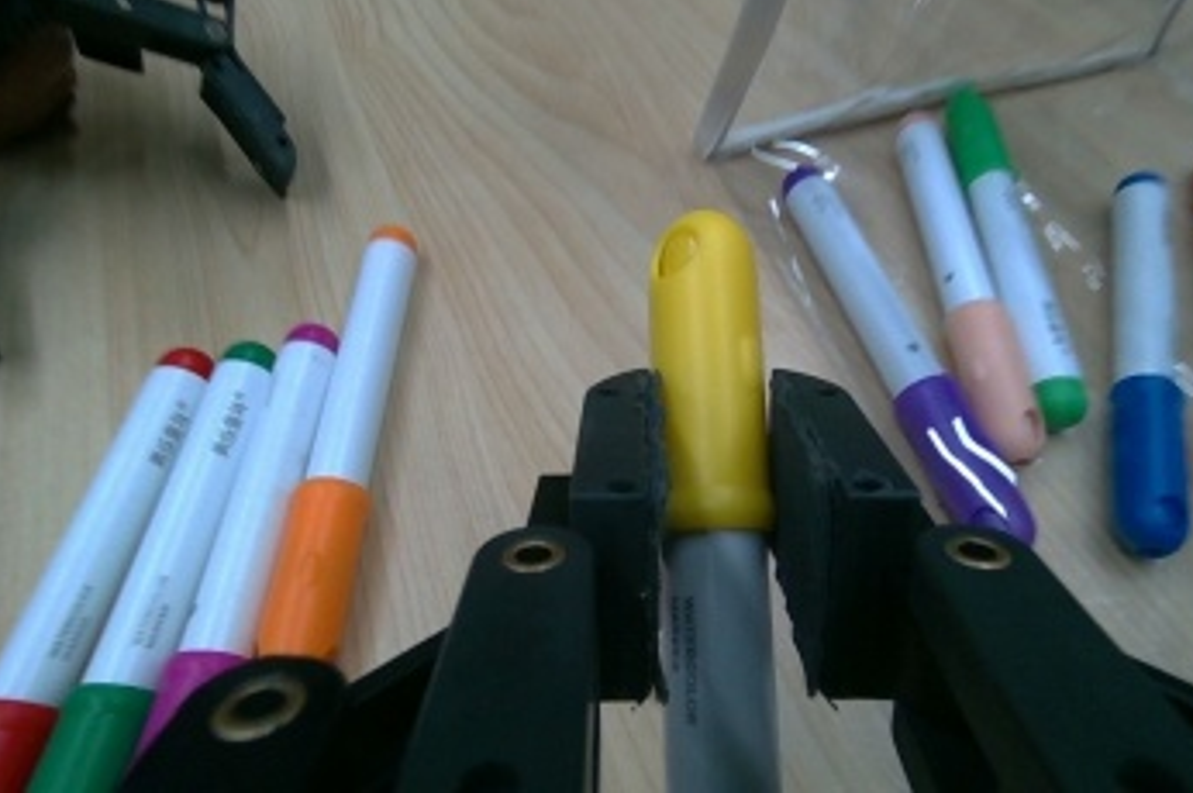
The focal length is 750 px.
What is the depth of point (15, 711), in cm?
14.4
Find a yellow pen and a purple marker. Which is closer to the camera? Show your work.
Yellow pen: pixel (705, 270), depth ≈ 11.6 cm
Purple marker: pixel (218, 643), depth ≈ 15.0 cm
Compare the depths: 11.6 < 15.0
Closer to the camera: yellow pen
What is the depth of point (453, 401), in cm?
20.3
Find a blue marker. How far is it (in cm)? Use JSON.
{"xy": [1146, 401], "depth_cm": 18.9}
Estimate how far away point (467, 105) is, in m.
0.28
